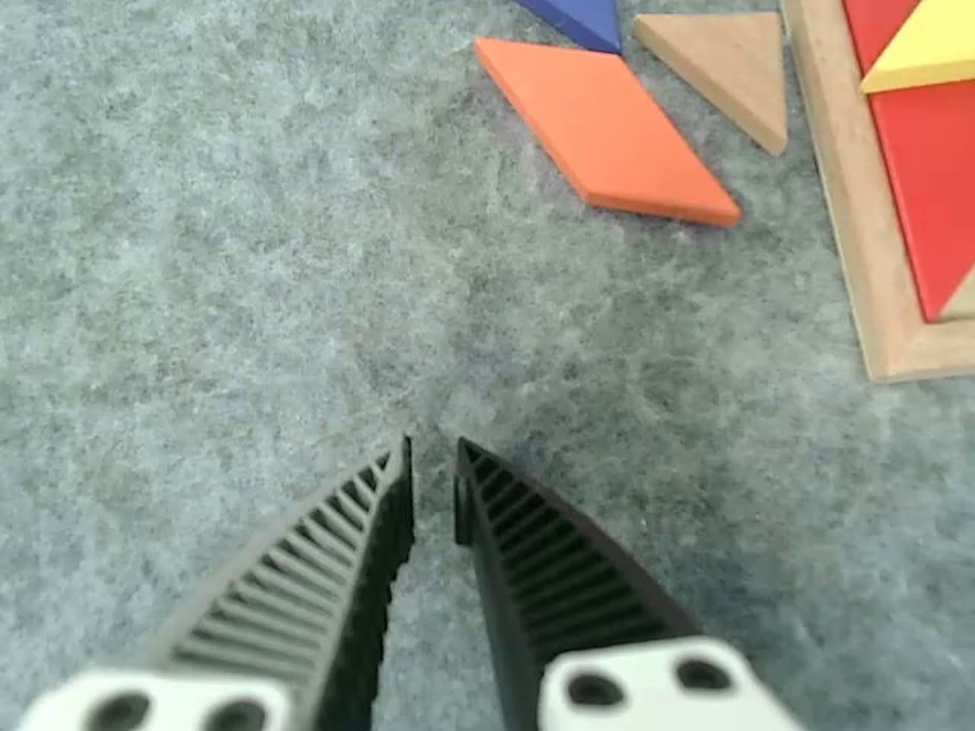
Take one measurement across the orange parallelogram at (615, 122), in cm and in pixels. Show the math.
Physical size ≈ 2.6 cm
Endpoints: (559, 168), (650, 96)
Size in pixels = √((650 − 559)² + (168 − 96)²) = 116 px
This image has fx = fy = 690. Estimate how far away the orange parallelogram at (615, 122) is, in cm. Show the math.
Depth = focal length × physical size / size in pixels = 690 × 2.6 / 116 = 15.5 cm
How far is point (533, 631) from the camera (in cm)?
8.4
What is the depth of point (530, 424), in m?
0.146
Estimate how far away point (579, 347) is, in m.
0.149
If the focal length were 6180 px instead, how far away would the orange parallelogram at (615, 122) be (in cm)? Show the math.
Depth = focal length × physical size / size in pixels = 6180 × 2.6 / 116 = 138.5 cm
